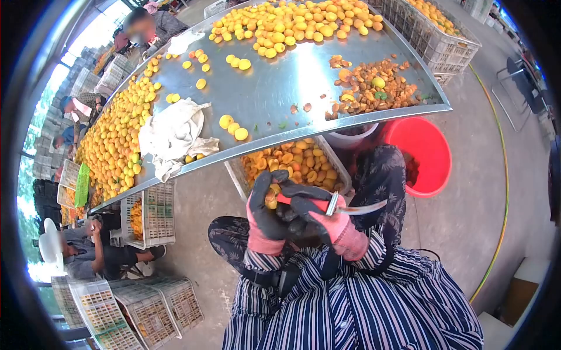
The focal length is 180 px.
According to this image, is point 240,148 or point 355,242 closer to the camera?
point 355,242

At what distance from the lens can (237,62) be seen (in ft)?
1.80

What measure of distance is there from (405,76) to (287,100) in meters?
0.42

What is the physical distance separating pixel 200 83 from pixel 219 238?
1.949ft

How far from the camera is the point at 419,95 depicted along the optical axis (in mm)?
422

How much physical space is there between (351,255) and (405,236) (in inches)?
27.17

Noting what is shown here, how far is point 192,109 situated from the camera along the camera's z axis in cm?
52.5

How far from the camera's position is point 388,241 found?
0.39 metres

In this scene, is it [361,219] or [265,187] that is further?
[361,219]

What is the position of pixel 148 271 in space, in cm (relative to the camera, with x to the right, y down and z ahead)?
(-117.6, 76.3, 102.8)

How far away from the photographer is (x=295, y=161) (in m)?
0.66

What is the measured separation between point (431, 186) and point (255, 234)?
805 millimetres

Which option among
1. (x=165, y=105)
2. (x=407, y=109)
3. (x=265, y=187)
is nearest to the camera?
(x=265, y=187)

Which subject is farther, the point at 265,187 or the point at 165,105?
the point at 165,105

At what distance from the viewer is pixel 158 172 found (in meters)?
0.50

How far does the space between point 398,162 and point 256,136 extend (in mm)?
398

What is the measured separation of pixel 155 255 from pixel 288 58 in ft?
4.56

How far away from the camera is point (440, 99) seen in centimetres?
38.5

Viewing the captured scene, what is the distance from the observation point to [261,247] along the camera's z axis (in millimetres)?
292

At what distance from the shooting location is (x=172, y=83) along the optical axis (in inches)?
26.77

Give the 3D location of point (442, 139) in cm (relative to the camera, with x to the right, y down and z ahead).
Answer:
(62.6, -16.8, 51.3)

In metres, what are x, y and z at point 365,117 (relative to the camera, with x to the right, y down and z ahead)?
(0.195, -0.161, 0.403)

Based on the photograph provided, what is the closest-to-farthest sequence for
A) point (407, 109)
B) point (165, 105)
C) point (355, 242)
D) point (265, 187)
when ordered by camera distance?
point (355, 242), point (265, 187), point (407, 109), point (165, 105)
